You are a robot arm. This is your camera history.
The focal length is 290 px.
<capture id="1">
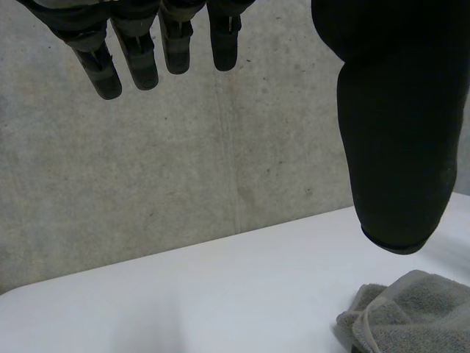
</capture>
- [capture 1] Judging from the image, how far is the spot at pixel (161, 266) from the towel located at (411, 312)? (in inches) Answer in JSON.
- {"answer_in": 19.0}
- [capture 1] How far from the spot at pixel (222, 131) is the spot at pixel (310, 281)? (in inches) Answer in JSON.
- {"answer_in": 15.1}
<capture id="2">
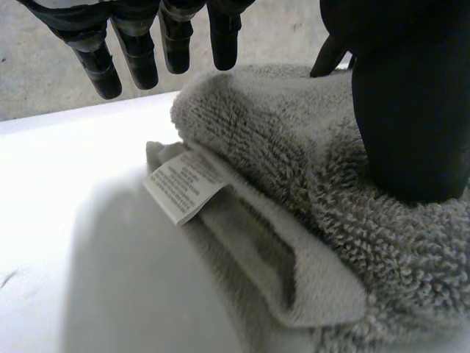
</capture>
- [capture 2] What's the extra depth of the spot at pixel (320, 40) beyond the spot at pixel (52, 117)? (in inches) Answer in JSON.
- {"answer_in": 10.1}
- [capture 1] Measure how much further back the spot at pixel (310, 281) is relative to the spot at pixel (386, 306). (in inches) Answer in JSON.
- {"answer_in": 6.8}
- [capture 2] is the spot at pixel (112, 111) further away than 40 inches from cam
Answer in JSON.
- {"answer": false}
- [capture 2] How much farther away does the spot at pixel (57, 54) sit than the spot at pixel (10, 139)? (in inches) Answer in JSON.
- {"answer_in": 5.1}
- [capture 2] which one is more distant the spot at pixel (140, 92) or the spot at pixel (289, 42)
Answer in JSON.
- {"answer": "spot at pixel (289, 42)"}
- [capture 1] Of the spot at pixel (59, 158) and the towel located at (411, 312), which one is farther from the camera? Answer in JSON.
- {"answer": "spot at pixel (59, 158)"}
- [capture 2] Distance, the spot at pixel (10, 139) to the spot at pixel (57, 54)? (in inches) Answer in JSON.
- {"answer_in": 8.6}
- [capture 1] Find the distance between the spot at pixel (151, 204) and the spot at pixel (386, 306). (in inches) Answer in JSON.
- {"answer_in": 20.4}
